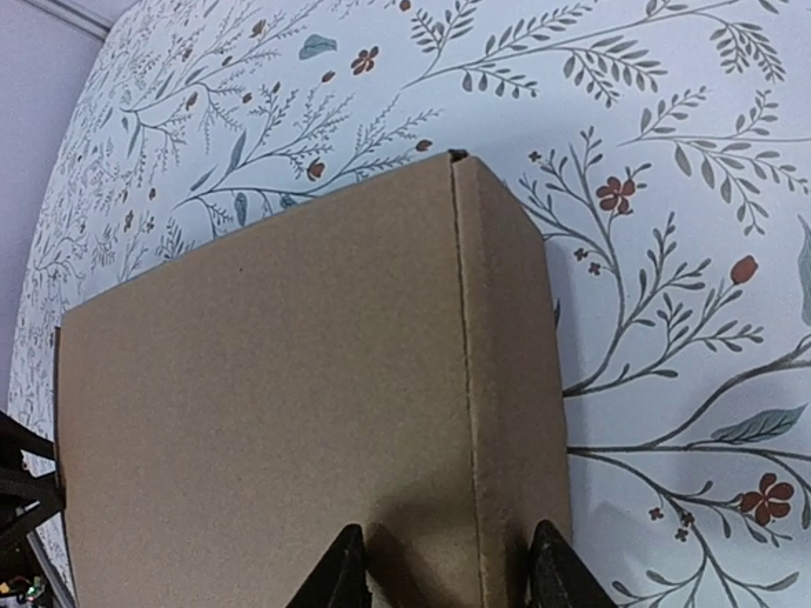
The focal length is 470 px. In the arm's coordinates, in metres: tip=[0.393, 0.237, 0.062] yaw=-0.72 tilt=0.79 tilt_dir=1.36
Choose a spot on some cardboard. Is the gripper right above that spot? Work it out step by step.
Cardboard: pixel (339, 366)
Where the gripper would land: (446, 544)
Offset right in the picture ~ -0.024 m
Offset up in the picture ~ 0.041 m
Picture right, in the arm's axes = (cos(yaw), sin(yaw)) = (cos(-0.72), sin(-0.72)) = (0.752, -0.659)
Picture up, in the arm's axes = (-sin(yaw), cos(yaw)) = (0.659, 0.752)
Move = offset right * picture right + offset up * picture up = -0.024 * (0.752, -0.659) + 0.041 * (0.659, 0.752) = (0.009, 0.047) m
Goal = tip + move = (0.393, 0.237) + (0.009, 0.047) = (0.402, 0.284) m
Distance to move = sqrt(0.009**2 + 0.047**2) = 0.048 m
Lined up (within 0.02 m)? 0.048 >= 0.02, so no
